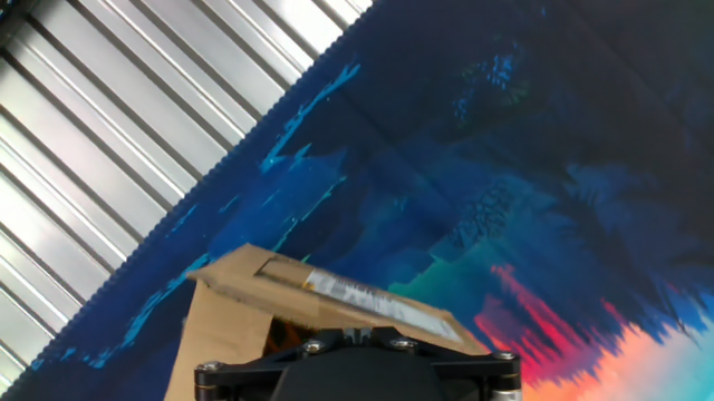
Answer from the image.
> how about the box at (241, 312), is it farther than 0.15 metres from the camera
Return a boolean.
true
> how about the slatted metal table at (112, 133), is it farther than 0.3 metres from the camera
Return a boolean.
true
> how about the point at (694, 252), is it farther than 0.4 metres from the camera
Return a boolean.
true
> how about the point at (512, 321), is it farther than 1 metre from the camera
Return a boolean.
false
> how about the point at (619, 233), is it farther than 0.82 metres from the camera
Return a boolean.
false
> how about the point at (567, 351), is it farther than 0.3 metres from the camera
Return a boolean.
true
